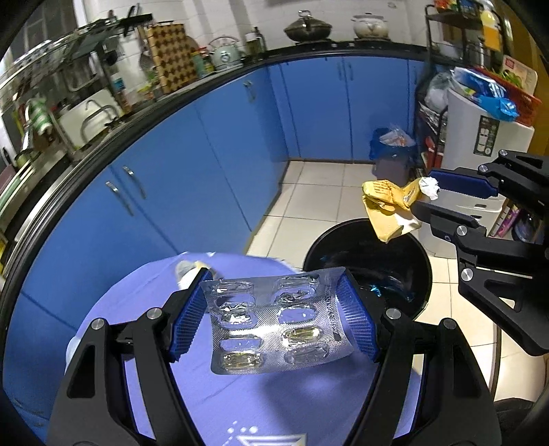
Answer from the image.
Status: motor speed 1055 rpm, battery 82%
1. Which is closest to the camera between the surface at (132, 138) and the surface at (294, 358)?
The surface at (294, 358)
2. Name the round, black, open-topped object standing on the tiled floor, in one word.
Bin
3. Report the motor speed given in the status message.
1055 rpm
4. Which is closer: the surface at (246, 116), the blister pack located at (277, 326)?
The blister pack located at (277, 326)
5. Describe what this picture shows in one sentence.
In a kitchen with blue cabinets, one robotic gripper holds a clear and silver blister pack over a table with a purple cover, while another holds a crumpled yellow wrapper over a black bin.
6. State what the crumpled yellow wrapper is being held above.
The open black bin
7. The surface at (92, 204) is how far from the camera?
353 millimeters
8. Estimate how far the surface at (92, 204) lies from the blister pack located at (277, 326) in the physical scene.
493 millimeters
